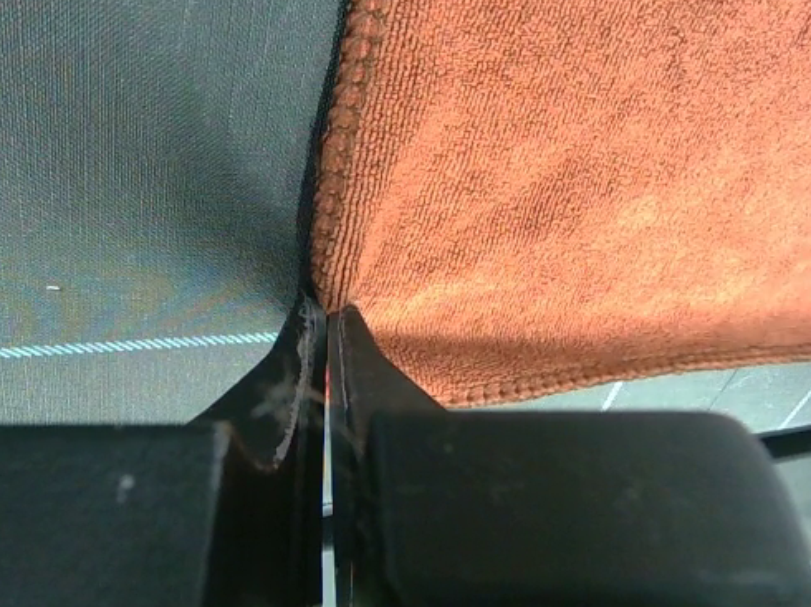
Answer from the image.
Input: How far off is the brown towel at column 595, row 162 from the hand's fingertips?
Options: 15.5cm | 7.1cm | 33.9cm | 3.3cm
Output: 7.1cm
